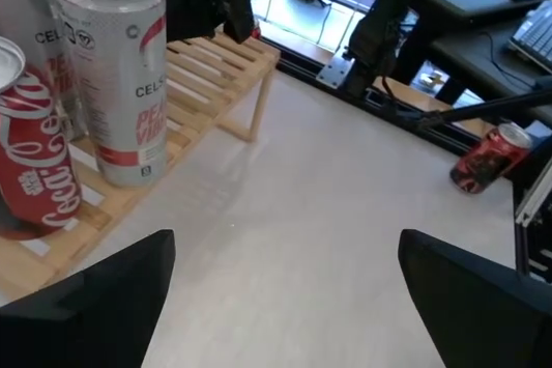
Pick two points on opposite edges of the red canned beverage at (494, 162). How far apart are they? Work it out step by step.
Actual size ≈ 6.4 cm
Endpoints: (478, 144), (504, 173)
Size in the image = √((504 − 478)² + (173 − 144)²) = 39 px
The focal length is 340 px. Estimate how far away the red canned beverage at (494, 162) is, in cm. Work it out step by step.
Distance = focal length × actual size ÷ size in the image = 340 × 6.4 ÷ 39 = 55.8 cm
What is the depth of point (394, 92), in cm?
73.6
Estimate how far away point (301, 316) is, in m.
0.413
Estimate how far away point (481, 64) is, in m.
0.799
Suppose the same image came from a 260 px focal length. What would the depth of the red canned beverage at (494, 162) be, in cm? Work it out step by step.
Distance = focal length × actual size ÷ size in the image = 260 × 6.4 ÷ 39 = 42.7 cm
